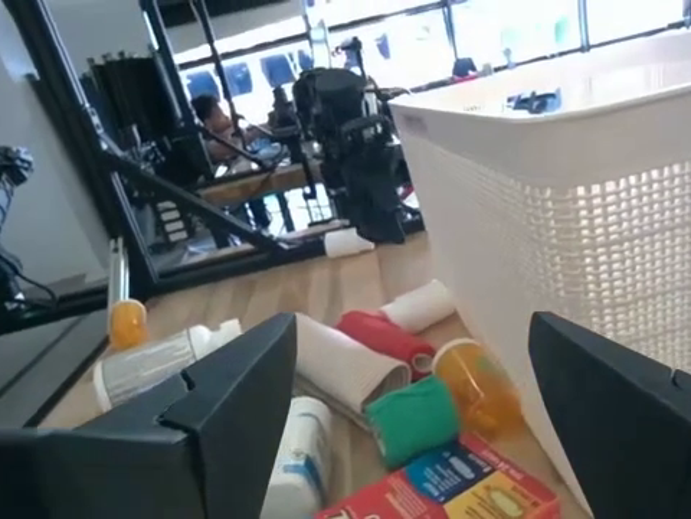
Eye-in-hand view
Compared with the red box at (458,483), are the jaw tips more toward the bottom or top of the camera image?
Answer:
Top.
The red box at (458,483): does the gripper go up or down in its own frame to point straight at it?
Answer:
Down.
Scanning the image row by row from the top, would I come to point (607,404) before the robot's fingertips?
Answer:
No.
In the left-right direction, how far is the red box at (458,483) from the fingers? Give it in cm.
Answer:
Right: 3.2 cm.
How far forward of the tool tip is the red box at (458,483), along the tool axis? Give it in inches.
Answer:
4.0 in.
